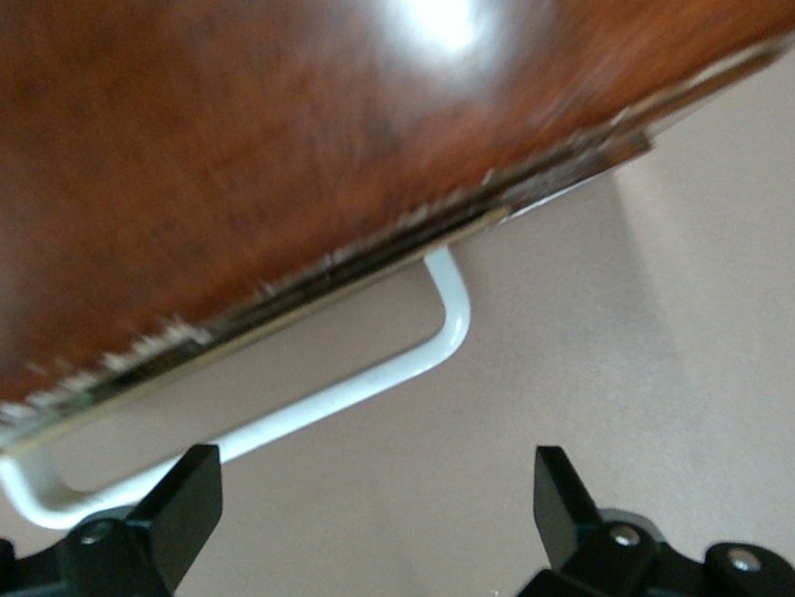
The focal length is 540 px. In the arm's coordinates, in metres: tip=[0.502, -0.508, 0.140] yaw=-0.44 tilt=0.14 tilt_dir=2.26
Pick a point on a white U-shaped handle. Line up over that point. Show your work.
White U-shaped handle: at (379, 383)
Spot straight below the gripper: (425, 371)
Error right in the image: about -0.027 m
Error up in the image: about -0.007 m
Image right, in the arm's axes = (cos(yaw), sin(yaw)) = (cos(-0.44), sin(-0.44)) = (0.905, -0.426)
Image up, in the arm's axes = (-sin(yaw), cos(yaw)) = (0.426, 0.905)
Move = error right * image right + error up * image up = -0.027 * (0.905, -0.426) + (-0.007) * (0.426, 0.905) = (-0.027, 0.005) m
Target = tip + move = (0.502, -0.508) + (-0.027, 0.005) = (0.475, -0.503) m
Length of the move = sqrt((-0.027)^2 + 0.005^2) = 0.027 m
Lined up already (within 0.02 m)? 0.027 >= 0.02, so no
